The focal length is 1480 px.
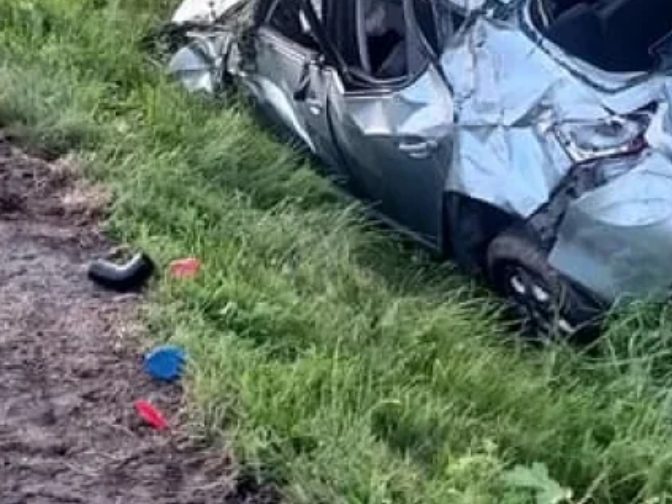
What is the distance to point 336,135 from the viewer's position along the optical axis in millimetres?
6074

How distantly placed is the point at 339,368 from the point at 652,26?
2.50 metres

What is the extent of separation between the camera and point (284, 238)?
5.37 meters

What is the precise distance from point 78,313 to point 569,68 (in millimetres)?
1962

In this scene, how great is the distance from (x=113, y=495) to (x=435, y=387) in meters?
1.20

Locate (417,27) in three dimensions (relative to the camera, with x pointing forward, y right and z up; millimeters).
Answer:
(5567, 310, 851)

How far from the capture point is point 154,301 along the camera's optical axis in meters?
4.38

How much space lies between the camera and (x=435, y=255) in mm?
5823

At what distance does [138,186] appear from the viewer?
5291 mm

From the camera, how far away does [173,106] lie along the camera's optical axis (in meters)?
6.39

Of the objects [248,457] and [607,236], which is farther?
[607,236]

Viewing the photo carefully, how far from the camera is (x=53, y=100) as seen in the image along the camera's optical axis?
19.6 ft

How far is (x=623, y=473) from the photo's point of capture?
13.5ft

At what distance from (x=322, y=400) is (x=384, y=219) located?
2.26 m

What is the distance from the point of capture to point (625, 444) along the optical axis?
4.24 meters

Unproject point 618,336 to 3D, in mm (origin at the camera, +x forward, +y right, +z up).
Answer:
(4971, 950, -283)

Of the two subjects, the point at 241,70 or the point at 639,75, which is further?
the point at 241,70

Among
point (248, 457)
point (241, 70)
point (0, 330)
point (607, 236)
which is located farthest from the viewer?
point (241, 70)

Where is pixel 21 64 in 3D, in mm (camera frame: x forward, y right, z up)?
(6398, -1358, 813)

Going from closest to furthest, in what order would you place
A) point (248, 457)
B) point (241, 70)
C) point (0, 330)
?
point (248, 457)
point (0, 330)
point (241, 70)

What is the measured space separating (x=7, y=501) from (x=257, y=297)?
1.33 meters

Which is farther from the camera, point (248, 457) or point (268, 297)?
point (268, 297)

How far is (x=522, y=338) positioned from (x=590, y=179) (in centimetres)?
63
